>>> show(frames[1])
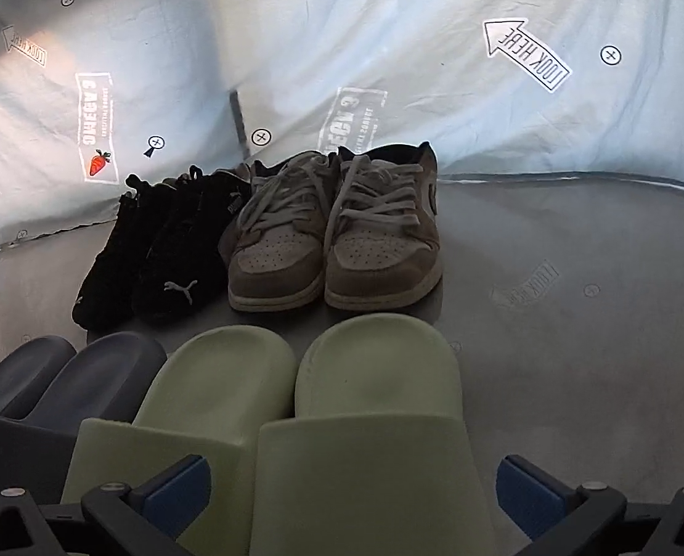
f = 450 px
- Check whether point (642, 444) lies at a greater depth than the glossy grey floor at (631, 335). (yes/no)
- No.
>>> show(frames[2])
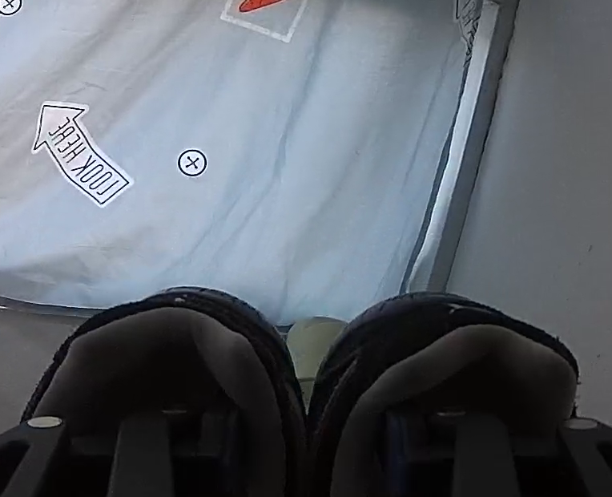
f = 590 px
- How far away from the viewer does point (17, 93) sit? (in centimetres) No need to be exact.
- ~58 cm.
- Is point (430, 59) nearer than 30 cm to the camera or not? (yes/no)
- No.
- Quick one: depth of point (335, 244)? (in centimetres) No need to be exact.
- ~68 cm.
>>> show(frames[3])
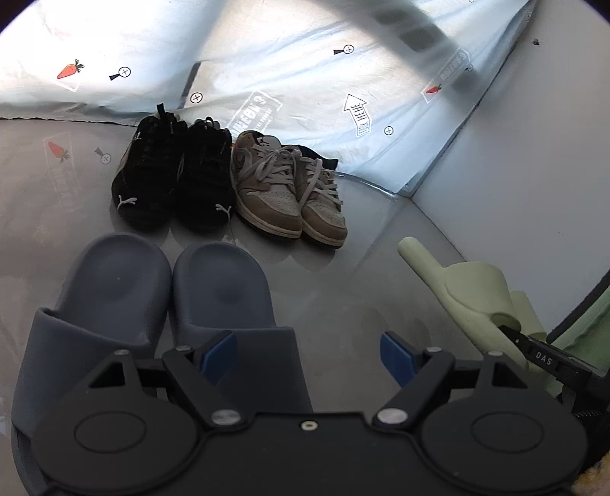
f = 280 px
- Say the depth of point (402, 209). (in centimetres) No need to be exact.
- ~86 cm.
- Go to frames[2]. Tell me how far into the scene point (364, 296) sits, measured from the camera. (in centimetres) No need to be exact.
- ~71 cm.
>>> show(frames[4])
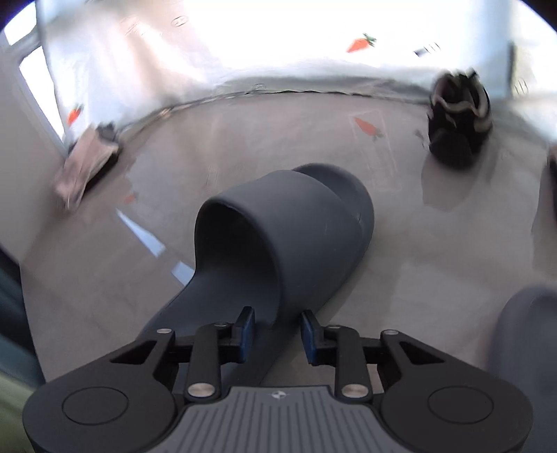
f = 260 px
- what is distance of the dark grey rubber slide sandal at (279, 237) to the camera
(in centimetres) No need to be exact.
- ~13 cm.
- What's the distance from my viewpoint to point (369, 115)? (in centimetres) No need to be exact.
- ~36 cm.
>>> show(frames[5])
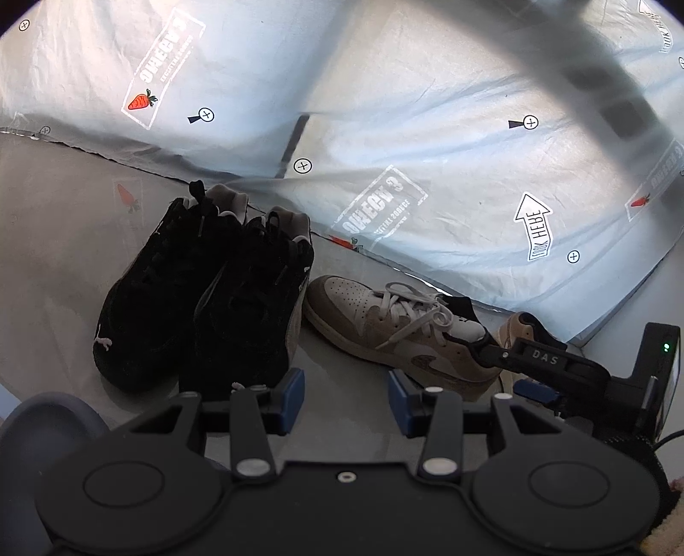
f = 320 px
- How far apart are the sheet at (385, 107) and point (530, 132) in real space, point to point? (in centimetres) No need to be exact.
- ~24 cm.
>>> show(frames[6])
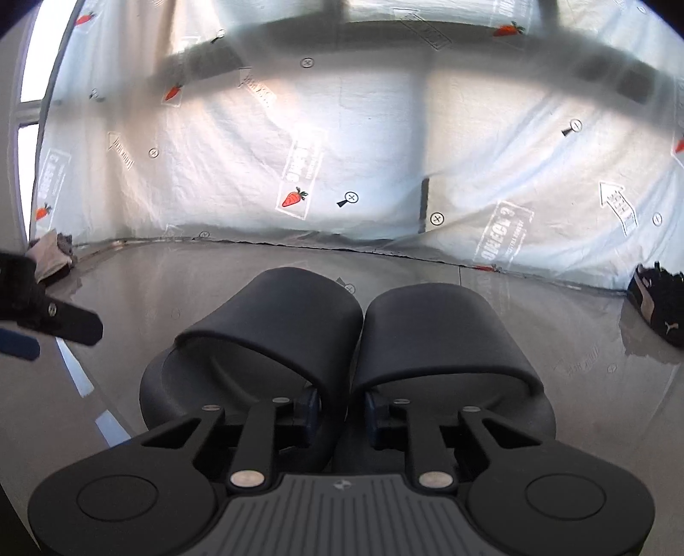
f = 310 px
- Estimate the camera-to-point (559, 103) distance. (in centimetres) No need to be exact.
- ~41 cm.
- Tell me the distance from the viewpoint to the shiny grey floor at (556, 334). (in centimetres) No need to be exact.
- ~35 cm.
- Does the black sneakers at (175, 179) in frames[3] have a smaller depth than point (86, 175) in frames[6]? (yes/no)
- Yes.
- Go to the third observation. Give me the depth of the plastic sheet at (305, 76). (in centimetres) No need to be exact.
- ~57 cm.
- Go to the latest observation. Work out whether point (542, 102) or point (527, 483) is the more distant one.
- Point (542, 102).
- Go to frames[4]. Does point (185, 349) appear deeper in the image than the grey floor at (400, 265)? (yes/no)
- No.
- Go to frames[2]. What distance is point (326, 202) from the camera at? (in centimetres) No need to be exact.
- ~66 cm.
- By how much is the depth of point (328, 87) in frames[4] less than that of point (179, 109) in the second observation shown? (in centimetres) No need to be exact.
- 14 cm.
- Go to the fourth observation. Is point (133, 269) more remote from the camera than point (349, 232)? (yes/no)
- Yes.
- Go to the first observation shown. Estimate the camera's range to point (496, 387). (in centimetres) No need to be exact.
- ~26 cm.
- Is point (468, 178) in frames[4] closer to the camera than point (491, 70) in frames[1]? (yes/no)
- Yes.
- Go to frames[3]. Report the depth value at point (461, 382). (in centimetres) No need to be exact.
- ~9 cm.
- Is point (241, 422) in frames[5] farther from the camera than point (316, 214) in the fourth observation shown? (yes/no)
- No.
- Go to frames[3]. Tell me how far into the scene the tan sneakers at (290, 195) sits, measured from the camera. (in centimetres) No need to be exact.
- ~41 cm.
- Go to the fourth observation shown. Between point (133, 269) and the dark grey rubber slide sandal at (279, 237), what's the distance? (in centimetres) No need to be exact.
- ~22 cm.
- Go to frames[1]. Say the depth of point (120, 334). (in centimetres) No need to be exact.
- ~32 cm.
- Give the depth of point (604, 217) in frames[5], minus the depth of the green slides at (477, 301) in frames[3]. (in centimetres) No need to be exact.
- 17 cm.
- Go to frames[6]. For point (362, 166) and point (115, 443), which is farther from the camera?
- Point (362, 166).
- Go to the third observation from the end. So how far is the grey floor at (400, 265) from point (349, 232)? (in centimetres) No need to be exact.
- ~7 cm.
